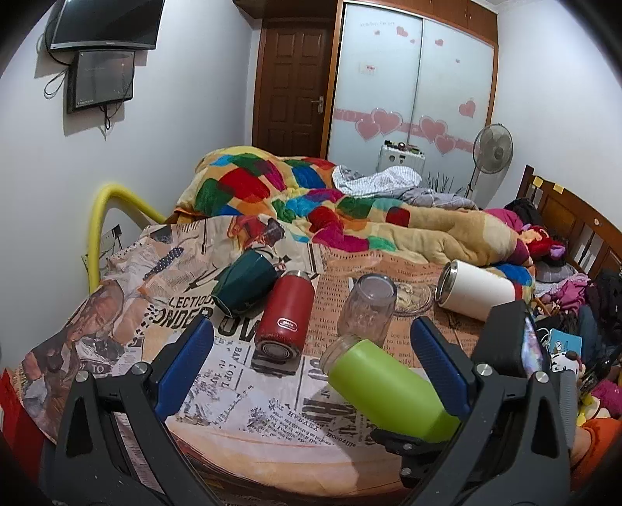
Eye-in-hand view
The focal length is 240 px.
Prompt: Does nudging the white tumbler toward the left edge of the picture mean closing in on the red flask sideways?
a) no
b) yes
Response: b) yes

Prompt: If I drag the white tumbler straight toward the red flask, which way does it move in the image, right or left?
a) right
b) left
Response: b) left

